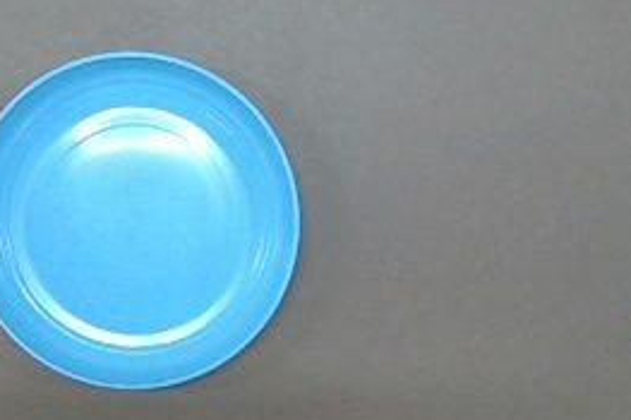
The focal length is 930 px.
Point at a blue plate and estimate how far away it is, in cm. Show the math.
Position in the image: (133, 219)
Endpoints: (131, 54), (131, 390)
Apparent size = 390 − 54 = 336 px
Real size ≈ 19.9 cm
Distance from the camera = focal length × real size ÷ apparent size = 930 × 19.9 ÷ 336 = 55.1 cm
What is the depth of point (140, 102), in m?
0.56
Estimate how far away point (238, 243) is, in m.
0.56
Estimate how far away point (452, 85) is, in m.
0.56
